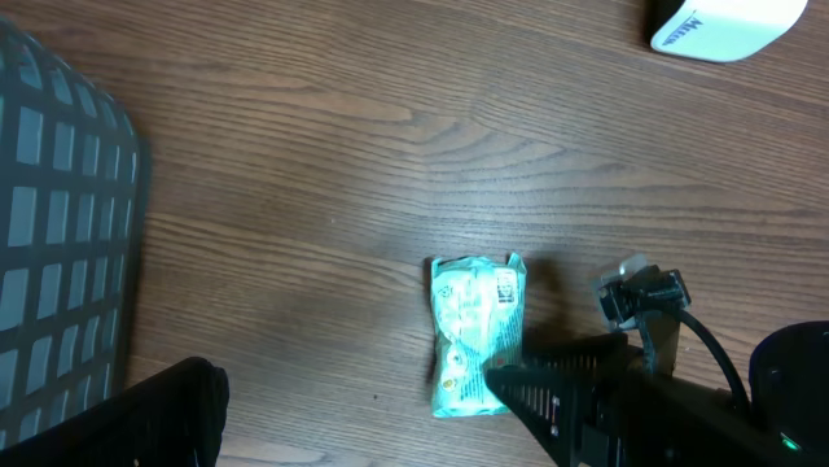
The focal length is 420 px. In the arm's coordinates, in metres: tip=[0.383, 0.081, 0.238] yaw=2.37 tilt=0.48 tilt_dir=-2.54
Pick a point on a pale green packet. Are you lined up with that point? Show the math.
Pale green packet: pixel (479, 286)
Spot straight below the gripper: (383, 280)
Error right in the picture ≈ 0.072 m
Error up in the picture ≈ -0.001 m
Picture right, in the arm's axes = (cos(yaw), sin(yaw)) = (cos(2.37), sin(2.37)) = (-0.717, 0.697)
Picture up, in the arm's axes = (-sin(yaw), cos(yaw)) = (-0.697, -0.717)
Move = error right × picture right + error up × picture up = 0.072 × (-0.717, 0.697) + (-0.001) × (-0.697, -0.717) = (-0.051, 0.051) m
New position = tip + move = (0.383, 0.081) + (-0.051, 0.051) = (0.332, 0.132) m
Distance to move = √((-0.051)² + 0.051²) = 0.072 m
Lined up (within 0.02 m)? 0.072 ≥ 0.02, so no
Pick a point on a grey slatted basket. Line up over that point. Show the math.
Grey slatted basket: pixel (73, 149)
Spot straight below the gripper: (383, 280)
Error right in the picture ≈ -0.162 m
Error up in the picture ≈ 0.076 m
Picture right, in the arm's axes = (cos(yaw), sin(yaw)) = (cos(2.37), sin(2.37)) = (-0.717, 0.697)
Picture up, in the arm's axes = (-sin(yaw), cos(yaw)) = (-0.697, -0.717)
Move = error right × picture right + error up × picture up = -0.162 × (-0.717, 0.697) + 0.076 × (-0.697, -0.717) = (0.063, -0.167) m
New position = tip + move = (0.383, 0.081) + (0.063, -0.167) = (0.446, -0.086) m
Distance to move = √(0.063² + (-0.167)²) = 0.178 m
Lined up before the move (within 0.02 m)? 0.178 ≥ 0.02, so no
